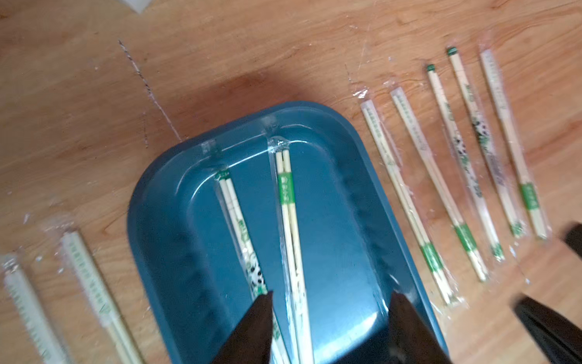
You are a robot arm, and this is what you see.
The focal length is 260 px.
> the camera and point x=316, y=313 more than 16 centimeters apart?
Yes
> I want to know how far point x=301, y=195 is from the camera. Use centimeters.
About 24.6 centimeters
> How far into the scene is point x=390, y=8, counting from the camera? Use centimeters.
About 25.6 centimeters
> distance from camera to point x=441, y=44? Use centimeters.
About 25.8 centimeters
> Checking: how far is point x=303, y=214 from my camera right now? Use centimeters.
About 24.5 centimeters
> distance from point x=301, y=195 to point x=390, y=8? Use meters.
About 0.210 meters
